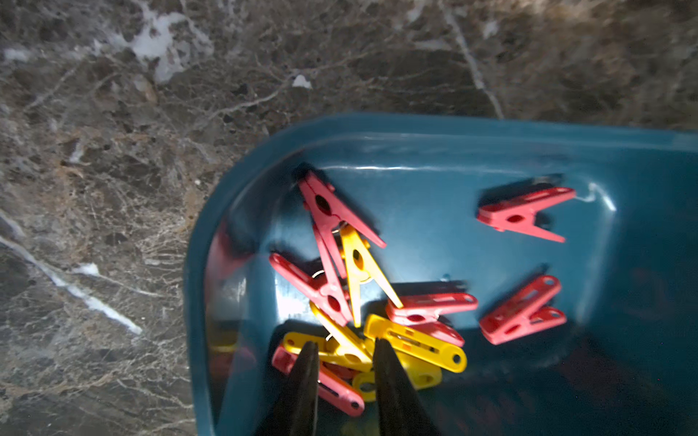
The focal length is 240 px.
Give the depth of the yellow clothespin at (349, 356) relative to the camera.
approx. 14.6 centimetres
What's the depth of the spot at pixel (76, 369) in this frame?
approx. 13.9 centimetres
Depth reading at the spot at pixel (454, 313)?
approx. 16.3 centimetres
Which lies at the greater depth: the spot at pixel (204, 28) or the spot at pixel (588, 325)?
the spot at pixel (588, 325)
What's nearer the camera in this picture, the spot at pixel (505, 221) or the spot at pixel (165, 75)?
the spot at pixel (165, 75)
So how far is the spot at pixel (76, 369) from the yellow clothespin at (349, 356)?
approx. 15.6 centimetres
